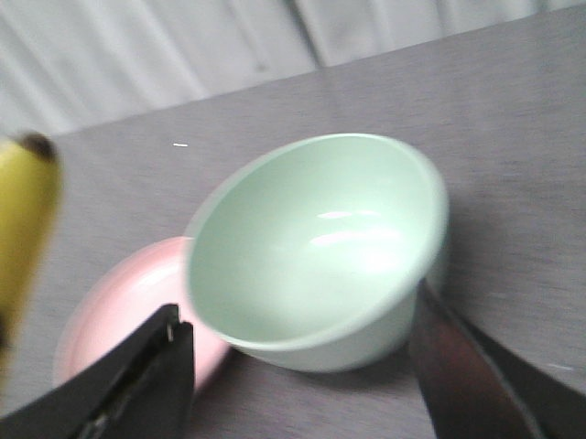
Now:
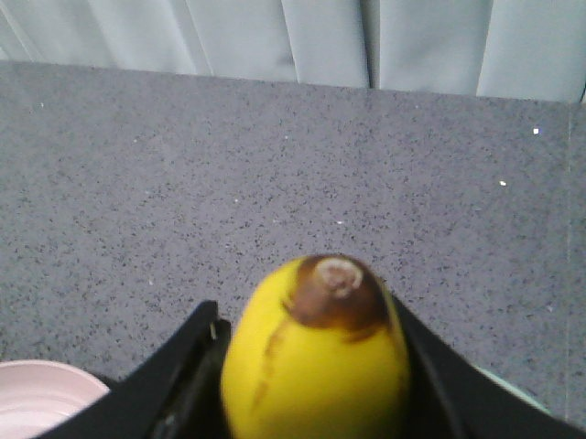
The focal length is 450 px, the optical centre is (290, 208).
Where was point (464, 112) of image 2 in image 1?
[380, 62]
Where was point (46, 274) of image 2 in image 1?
[147, 222]
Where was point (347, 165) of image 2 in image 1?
[311, 114]
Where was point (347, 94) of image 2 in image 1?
[306, 76]
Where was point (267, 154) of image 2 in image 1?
[261, 124]
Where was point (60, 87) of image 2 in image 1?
[118, 134]
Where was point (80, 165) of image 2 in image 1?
[147, 168]
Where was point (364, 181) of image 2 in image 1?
[322, 118]
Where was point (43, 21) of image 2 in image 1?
[96, 94]
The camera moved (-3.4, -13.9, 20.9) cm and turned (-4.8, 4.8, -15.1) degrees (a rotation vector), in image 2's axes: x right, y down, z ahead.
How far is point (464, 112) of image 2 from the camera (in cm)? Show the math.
Same point in image 1: (380, 62)
Lens distortion: small
Corrected for the turn = (380, 62) rotated by (4.8, -4.8, 15.1) degrees = (384, 47)
Shift in x = 384 - 464 = -80 px
Pixels from centre = 384 - 290 = 94 px
Depth = (focal length * move right - pixels from centre * move ahead) / shift = (450 * (-3.4) - 94 * 20.9) / (-80) = (-1530 - 1964.6) / (-80) = -3494.6 / (-80) = 43.7 cm
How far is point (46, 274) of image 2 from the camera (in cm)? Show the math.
Same point in image 1: (147, 222)
Lens distortion: small
Corrected for the turn = (147, 222) rotated by (4.8, -4.8, 15.1) degrees = (110, 140)
Shift in y = 140 - 274 = -134 px
Pixels from centre = 140 - 208 = -68 px
Depth = (focal length * move down - pixels from centre * move ahead) / shift = (450 * (-13.9) - (-68) * 20.9) / (-134) = (-6255 - (-1421.2)) / (-134) = -4833.8 / (-134) = 36.1 cm
